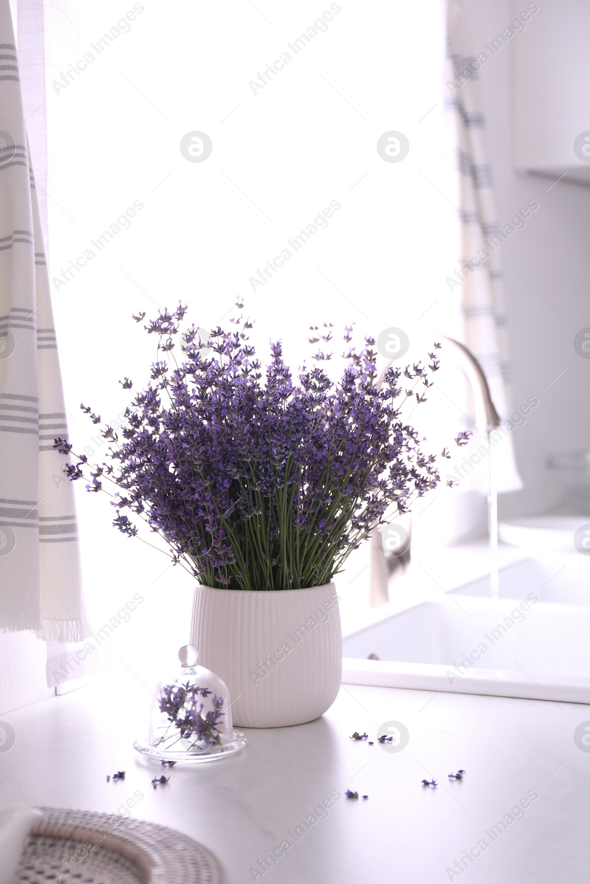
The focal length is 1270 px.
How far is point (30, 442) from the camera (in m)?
1.200
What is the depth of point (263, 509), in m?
1.082
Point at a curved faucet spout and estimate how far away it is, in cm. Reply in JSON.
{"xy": [483, 426], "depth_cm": 143.6}
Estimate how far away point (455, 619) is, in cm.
152.0
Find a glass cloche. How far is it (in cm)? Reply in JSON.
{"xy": [191, 716], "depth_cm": 106.3}
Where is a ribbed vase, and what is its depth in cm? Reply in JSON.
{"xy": [271, 651], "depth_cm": 109.4}
